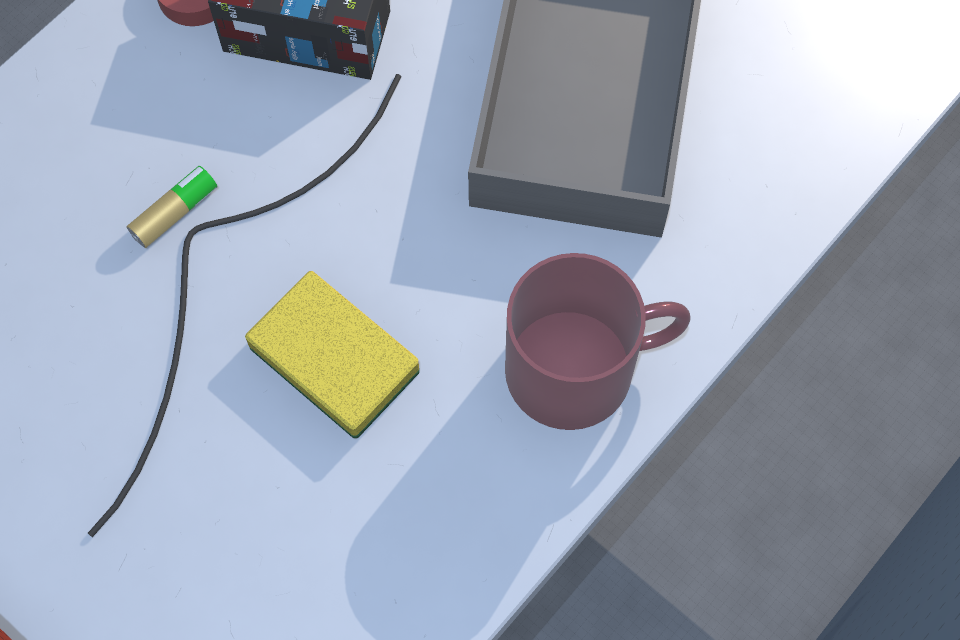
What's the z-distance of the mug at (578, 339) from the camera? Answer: Close to 108.8 centimetres.
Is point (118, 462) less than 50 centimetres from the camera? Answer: no
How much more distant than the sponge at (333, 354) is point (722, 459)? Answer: Around 97.8 centimetres, I think.
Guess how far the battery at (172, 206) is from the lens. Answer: 111.1 centimetres from the camera.
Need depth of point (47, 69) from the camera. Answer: 117.6 centimetres.
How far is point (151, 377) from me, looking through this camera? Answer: Close to 108.3 centimetres.
